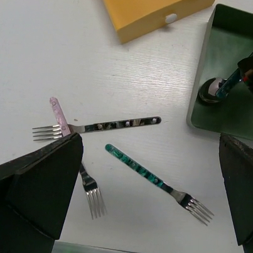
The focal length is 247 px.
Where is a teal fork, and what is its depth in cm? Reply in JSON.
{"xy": [144, 172], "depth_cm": 41.8}
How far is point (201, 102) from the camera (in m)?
0.436
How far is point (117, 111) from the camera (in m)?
0.431
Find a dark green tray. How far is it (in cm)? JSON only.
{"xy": [239, 118], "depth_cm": 43.6}
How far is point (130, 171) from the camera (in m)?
0.425
